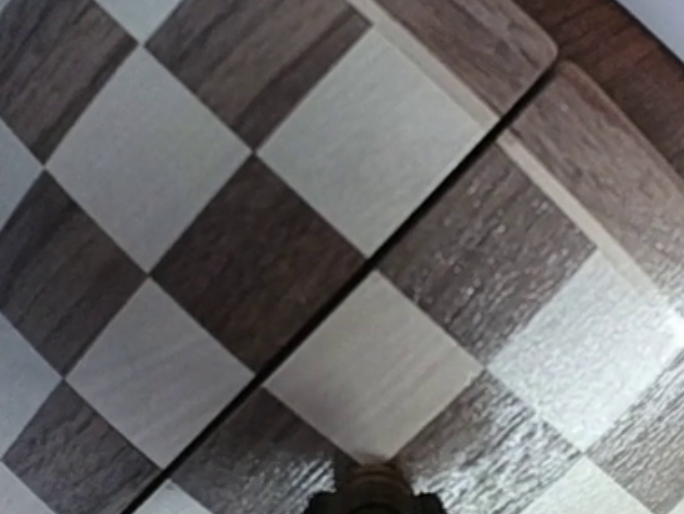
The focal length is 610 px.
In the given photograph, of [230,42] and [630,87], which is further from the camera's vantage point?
[630,87]

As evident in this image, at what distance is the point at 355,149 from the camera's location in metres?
0.10

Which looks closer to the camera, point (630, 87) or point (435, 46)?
point (435, 46)

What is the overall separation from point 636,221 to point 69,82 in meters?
0.11

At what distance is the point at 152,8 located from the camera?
102 mm

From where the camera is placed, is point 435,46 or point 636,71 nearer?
point 435,46

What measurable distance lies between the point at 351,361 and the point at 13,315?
0.230 ft

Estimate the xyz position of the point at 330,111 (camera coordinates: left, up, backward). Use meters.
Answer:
(0.002, 0.025, -0.104)

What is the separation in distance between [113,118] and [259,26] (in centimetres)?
3.2

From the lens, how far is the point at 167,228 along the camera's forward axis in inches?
4.30

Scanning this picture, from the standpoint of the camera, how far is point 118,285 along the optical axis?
112 mm

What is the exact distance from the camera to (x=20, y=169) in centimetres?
10.9

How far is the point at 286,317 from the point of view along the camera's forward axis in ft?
0.36

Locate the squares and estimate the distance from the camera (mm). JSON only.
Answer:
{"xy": [163, 169], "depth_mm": 107}

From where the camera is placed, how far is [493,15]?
0.325 ft

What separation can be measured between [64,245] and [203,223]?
0.03 meters

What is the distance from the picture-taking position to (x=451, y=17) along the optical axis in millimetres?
100

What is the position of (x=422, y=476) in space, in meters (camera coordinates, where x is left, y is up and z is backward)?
(-0.016, -0.044, -0.116)
